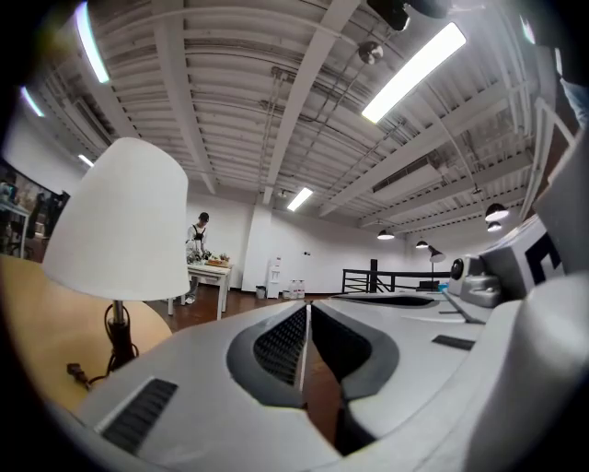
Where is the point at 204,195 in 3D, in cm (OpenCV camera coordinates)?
(-278.6, -102.3, 335.6)

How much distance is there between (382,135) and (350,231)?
3.53 m

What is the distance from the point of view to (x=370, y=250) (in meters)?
5.09

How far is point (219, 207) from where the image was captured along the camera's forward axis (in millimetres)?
3494

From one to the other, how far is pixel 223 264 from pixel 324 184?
3.08 m

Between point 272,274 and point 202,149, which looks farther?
point 272,274

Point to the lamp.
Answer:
(121, 221)

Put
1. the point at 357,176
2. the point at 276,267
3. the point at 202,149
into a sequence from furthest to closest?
1. the point at 276,267
2. the point at 357,176
3. the point at 202,149

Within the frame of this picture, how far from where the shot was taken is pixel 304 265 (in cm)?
406.4

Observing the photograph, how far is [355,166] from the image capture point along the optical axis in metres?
2.49

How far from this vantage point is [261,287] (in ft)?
10.90

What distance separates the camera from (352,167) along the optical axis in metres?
2.55

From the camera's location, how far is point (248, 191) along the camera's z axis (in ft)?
12.70

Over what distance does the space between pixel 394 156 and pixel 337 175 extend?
1.25 meters

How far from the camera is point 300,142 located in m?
2.10

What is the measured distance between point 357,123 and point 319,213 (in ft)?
10.02

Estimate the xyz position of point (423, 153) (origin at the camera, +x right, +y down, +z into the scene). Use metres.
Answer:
(1.801, -1.182, 1.517)

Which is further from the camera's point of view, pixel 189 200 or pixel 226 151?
pixel 189 200
